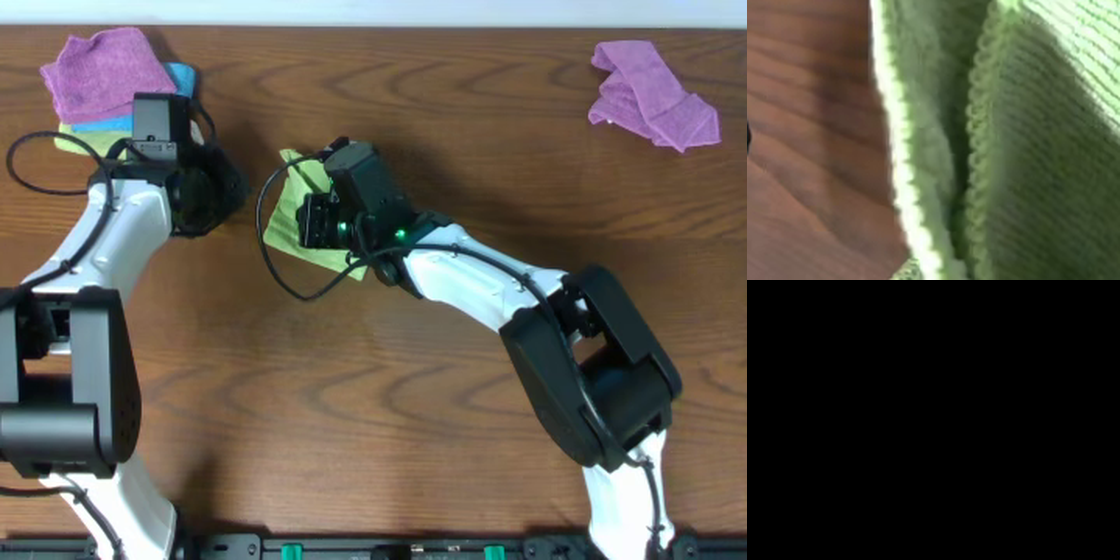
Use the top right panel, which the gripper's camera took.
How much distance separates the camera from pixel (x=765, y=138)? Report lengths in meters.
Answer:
Approximately 0.231 m.
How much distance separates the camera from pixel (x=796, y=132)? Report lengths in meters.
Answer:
Approximately 0.219 m.
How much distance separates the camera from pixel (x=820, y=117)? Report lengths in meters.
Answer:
Approximately 0.211 m.
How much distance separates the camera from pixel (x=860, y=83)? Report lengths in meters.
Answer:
Approximately 0.199 m.
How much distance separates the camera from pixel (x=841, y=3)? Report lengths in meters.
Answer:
Approximately 0.214 m.
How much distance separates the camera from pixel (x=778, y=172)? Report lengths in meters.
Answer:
Approximately 0.221 m.
